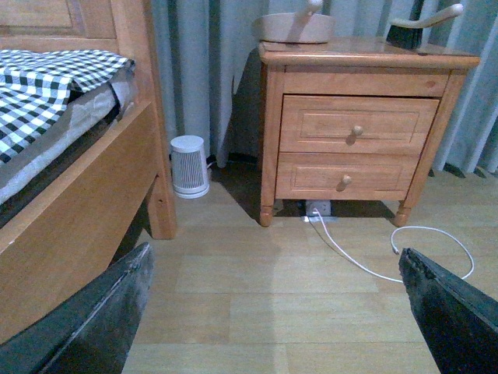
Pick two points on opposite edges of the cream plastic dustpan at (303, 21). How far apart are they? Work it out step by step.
Actual span ≈ 20.1 cm
Opposite edges: (254, 21), (334, 21)
Span in pixels = 334 - 254 = 80 px
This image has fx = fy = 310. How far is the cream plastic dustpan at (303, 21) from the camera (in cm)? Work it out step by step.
Depth = focal length · actual span / span in pixels = 310 · 20.1 / 80 = 77.9 cm
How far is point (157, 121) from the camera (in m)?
0.687
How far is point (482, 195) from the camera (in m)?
1.136
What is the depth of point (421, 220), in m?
1.000
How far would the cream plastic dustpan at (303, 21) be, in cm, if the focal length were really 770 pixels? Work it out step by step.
Depth = focal length · actual span / span in pixels = 770 · 20.1 / 80 = 193.5 cm
